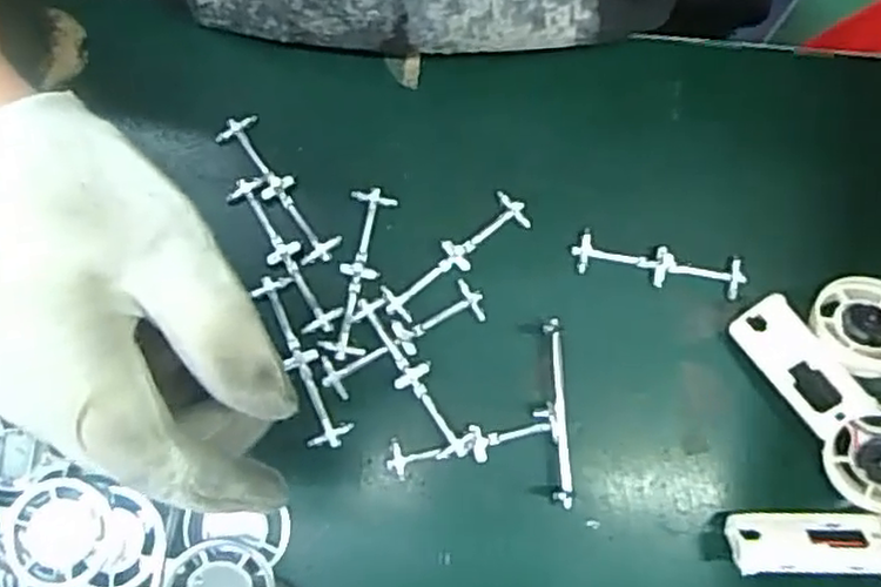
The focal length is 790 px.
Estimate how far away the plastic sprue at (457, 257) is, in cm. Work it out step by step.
Endpoints: (389, 314), (522, 202)
Actual span ≈ 7.2 cm
Apparent span = √((522 - 389)² + (314 - 202)²) = 174 px
Depth = focal length · actual span / apparent span = 790 · 7.2 / 174 = 32.7 cm
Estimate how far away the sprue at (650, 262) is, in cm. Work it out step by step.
Endpoints: (570, 249), (747, 282)
Actual span ≈ 7.5 cm
Apparent span = √((747 - 570)² + (282 - 249)²) = 180 px
Depth = focal length · actual span / apparent span = 790 · 7.5 / 180 = 32.9 cm
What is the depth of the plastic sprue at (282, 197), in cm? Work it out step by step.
Endpoints: (228, 120), (327, 262)
Actual span ≈ 7.2 cm
Apparent span = √((327 - 228)² + (262 - 120)²) = 173 px
Depth = focal length · actual span / apparent span = 790 · 7.2 / 173 = 32.9 cm
